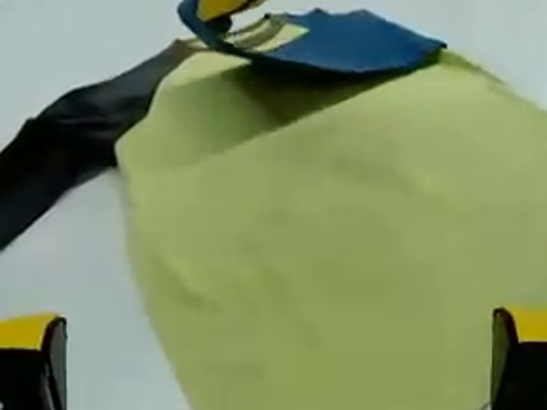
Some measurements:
Prompt: closest to cam between the spot at pixel column 462, row 319 and the spot at pixel column 500, row 390?
Response: The spot at pixel column 500, row 390 is the nearer one.

Prompt: Report the depth value at the spot at pixel column 175, row 118. Give it in centimetres. Round it.
Response: 32 centimeters from the camera.

Prompt: Depth reading at the spot at pixel column 185, row 293? Give it in centimetres. Round it.
Response: 22 centimeters or so.

Prompt: What's the range from the camera to the spot at pixel column 454, row 242? Give it in centimetres. Round it.
Response: Around 23 centimeters.

Prompt: Depth to the spot at pixel column 259, row 291, please. Give it in centimetres. Round it.
Response: That's 22 centimeters.

